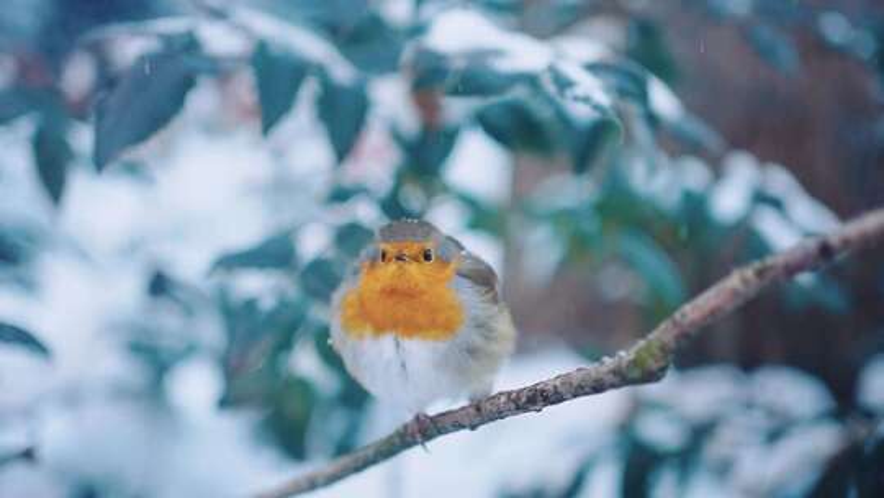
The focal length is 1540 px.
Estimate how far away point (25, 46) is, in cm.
98.6
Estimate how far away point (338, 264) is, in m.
0.858
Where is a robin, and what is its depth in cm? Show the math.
Position in the image: (421, 318)
Edge pixels: (377, 233), (470, 398)
Span in the image = √((470 - 377)² + (398 - 233)²) = 189 px
True span ≈ 10.1 cm
Depth = focal length · true span / span in the image = 1540 · 10.1 / 189 = 82.3 cm
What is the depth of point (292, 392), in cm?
96.8
